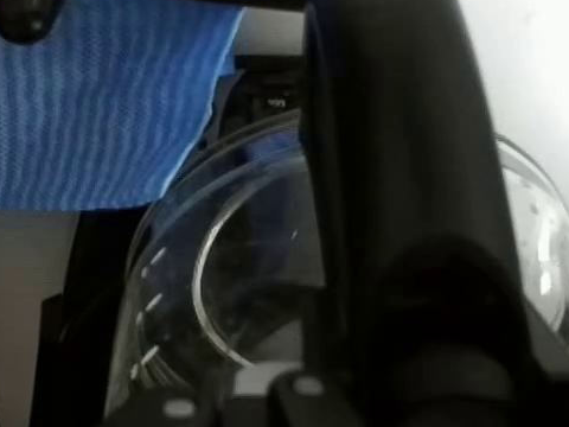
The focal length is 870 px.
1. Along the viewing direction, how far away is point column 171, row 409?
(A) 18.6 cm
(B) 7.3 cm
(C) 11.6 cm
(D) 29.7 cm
(C) 11.6 cm
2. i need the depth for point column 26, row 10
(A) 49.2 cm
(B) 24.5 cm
(B) 24.5 cm
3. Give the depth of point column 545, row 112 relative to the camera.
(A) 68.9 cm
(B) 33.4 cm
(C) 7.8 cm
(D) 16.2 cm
(B) 33.4 cm
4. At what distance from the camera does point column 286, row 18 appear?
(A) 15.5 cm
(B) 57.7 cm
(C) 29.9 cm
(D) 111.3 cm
(C) 29.9 cm
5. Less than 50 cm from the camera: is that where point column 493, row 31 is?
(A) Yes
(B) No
(A) Yes
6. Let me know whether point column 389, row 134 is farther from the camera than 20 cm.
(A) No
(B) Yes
(A) No
